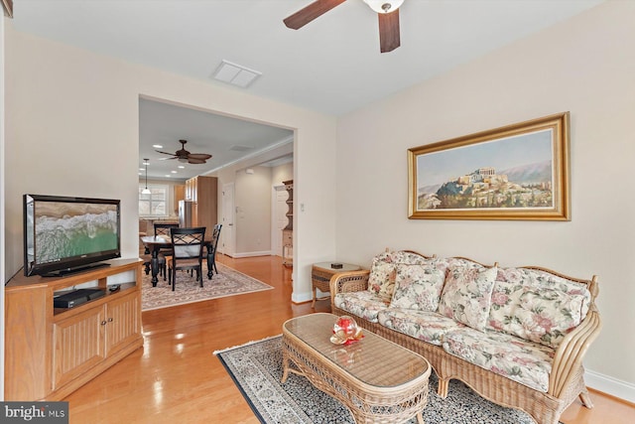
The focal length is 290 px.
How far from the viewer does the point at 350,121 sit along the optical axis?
13.5 feet

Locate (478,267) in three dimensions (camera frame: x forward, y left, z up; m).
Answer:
(2.44, -1.37, -0.47)

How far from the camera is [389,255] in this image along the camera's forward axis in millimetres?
3283

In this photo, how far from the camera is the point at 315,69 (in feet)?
9.64

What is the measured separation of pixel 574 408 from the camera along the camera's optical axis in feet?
6.07

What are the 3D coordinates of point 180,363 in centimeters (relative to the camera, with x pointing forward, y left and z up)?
(235, 112, -124)

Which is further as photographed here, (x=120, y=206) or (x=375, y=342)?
(x=120, y=206)

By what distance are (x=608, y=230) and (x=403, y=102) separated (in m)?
2.23

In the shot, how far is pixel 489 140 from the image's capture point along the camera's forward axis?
2582mm

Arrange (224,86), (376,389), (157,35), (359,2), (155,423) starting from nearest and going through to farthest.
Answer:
(376,389) → (155,423) → (359,2) → (157,35) → (224,86)

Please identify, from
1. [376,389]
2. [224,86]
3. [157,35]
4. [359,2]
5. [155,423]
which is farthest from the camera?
[224,86]

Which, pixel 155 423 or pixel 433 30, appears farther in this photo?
pixel 433 30

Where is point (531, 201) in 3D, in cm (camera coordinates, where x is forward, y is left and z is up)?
(232, -172, 9)

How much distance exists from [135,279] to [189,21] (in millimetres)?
2253

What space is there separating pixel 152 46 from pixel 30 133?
1.22 m

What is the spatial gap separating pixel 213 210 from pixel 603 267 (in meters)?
8.59

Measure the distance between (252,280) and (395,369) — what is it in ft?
13.1

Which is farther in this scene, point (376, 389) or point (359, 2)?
point (359, 2)

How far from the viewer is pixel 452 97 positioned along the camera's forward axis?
2.90 meters

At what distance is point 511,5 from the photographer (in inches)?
80.2

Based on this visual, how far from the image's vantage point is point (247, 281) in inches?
202

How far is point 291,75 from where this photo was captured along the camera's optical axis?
10.1 feet

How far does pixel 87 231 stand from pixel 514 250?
3.50m
